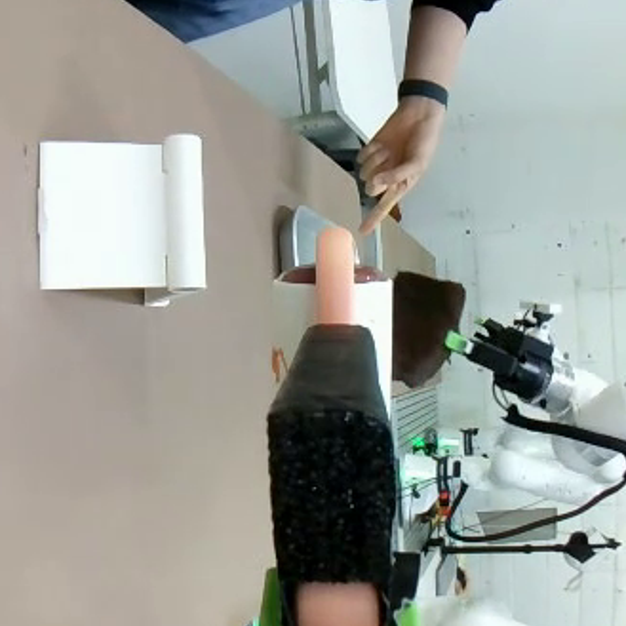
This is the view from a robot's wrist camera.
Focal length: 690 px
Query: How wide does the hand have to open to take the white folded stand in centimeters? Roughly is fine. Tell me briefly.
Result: Something like 11 centimeters.
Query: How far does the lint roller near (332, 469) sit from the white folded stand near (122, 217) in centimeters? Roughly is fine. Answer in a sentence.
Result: I'd say 40 centimeters.
